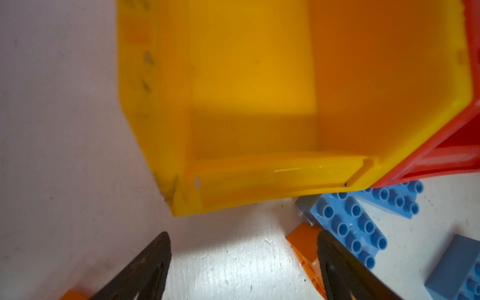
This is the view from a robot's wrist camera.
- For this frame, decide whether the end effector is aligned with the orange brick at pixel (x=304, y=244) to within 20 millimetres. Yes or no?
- No
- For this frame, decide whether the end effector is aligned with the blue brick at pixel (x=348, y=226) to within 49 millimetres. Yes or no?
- No
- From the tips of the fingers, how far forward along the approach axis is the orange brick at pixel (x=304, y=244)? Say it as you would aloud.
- Thirteen millimetres
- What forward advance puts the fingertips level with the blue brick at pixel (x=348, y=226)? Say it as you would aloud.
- Twenty-one millimetres
